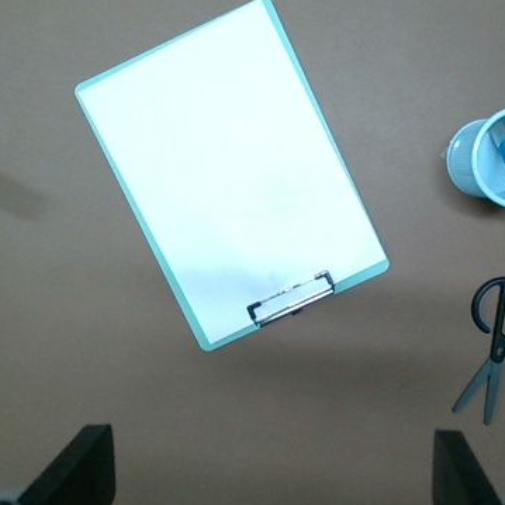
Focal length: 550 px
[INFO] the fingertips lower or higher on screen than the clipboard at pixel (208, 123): lower
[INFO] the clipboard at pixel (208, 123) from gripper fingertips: 45.0 centimeters
